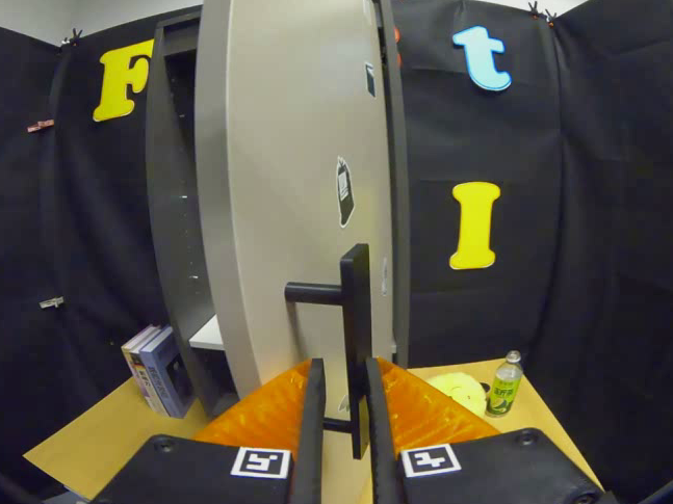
Prompt: How much is the distance from the small bottle at pixel [505, 383] to the dark shoe cabinet at pixel [171, 224], in centimeters?
Response: Around 74.7 centimetres

Prompt: depth check: the dark shoe cabinet at pixel [171, 224] beyond the surface at [483, 223]? Write 1 for yes and 0 for no.
Response: 0

Prompt: Length of the straight line joining the pale shelf at pixel [207, 336] and the surface at [454, 351], in centimeters?
Response: Around 91.2 centimetres

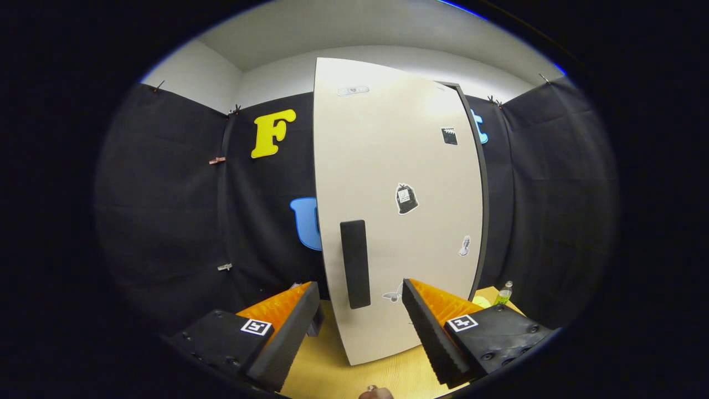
Prompt: How much is the distance from the surface at [263, 255] to the surface at [489, 280], in centimeters?
Response: Around 149.2 centimetres

Prompt: Length of the straight line joining the surface at [313, 221] and the surface at [255, 183], in centimeters?
Response: Around 41.9 centimetres

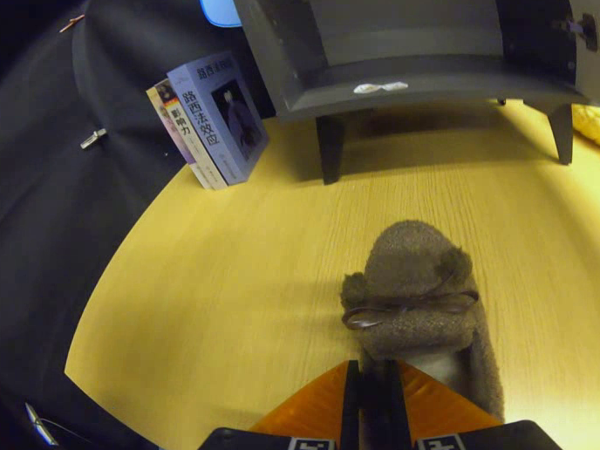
Prompt: How much is the distance from the wooden tabletop at pixel [225, 269] to the small white scrap at pixel [374, 88], in centimeters?
Response: Around 28.2 centimetres

Prompt: Length of the straight line joining the surface at [535, 57] and the surface at [514, 363], in centimeters?
Response: Around 45.7 centimetres

